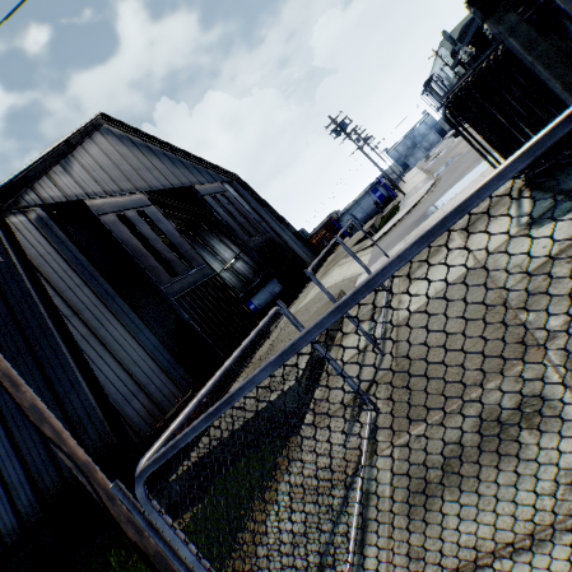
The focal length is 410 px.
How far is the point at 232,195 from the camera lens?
3128 cm

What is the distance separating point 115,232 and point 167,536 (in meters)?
17.2

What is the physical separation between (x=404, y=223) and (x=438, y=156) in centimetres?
3142

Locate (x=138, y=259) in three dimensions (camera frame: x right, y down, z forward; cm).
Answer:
(-664, -129, 1804)

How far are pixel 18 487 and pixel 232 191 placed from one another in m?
23.5

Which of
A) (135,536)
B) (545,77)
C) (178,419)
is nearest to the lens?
(178,419)

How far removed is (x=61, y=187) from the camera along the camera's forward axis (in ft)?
57.5

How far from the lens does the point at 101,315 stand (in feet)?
48.6

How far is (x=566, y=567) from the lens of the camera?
273 cm

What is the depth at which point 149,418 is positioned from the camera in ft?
45.0

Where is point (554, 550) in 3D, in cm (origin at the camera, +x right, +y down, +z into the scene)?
(171, 166, 285)

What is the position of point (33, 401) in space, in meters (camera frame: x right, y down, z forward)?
(-3.15, 1.41, 5.18)

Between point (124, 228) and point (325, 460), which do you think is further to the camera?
point (124, 228)

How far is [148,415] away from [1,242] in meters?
7.64

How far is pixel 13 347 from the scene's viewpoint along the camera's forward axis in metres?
13.7

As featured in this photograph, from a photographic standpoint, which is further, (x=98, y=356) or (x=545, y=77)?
(x=98, y=356)

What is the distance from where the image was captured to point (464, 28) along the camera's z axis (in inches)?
1263

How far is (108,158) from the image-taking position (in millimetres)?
21931

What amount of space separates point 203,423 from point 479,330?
4695 millimetres

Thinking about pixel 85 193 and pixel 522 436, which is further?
pixel 85 193

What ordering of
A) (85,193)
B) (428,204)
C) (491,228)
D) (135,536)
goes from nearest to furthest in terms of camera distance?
(135,536), (491,228), (85,193), (428,204)

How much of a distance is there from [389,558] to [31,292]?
12901 millimetres

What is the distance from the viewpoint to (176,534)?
280 cm
